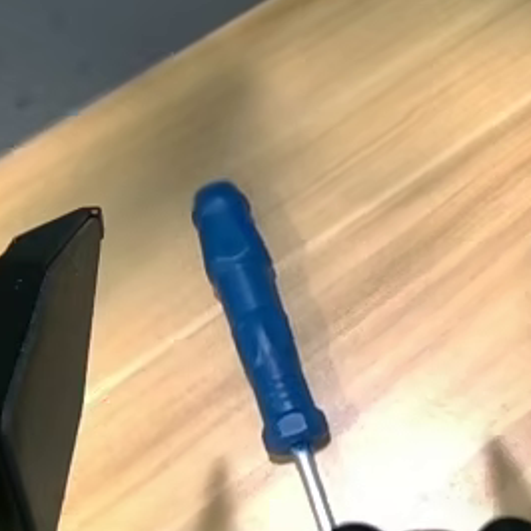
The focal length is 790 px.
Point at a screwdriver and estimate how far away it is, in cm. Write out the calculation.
Location: (256, 346)
Endpoints: (244, 366), (295, 349)
Span in the image = √((295 - 244)² + (366 - 349)²) = 54 px
Physical span ≈ 1.6 cm
Depth = focal length · physical span / span in the image = 790 · 1.6 / 54 = 23.4 cm
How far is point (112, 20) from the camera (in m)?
0.261
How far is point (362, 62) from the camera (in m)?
0.296
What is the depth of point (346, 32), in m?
0.302
